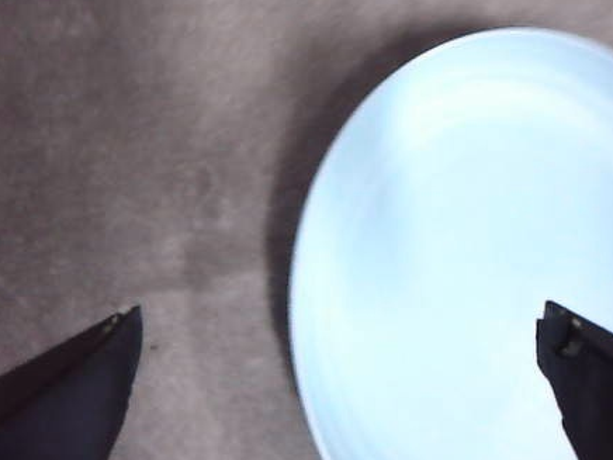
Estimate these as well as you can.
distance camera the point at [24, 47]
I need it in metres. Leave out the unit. 0.208
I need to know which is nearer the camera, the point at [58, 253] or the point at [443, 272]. point at [58, 253]
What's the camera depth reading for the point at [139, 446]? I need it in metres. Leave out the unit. 0.208
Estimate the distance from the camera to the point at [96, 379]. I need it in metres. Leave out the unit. 0.112
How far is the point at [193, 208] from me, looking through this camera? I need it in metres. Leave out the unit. 0.220
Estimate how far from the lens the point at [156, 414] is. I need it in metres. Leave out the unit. 0.210
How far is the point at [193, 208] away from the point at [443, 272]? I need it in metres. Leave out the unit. 0.096
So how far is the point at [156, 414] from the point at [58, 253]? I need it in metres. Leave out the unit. 0.059
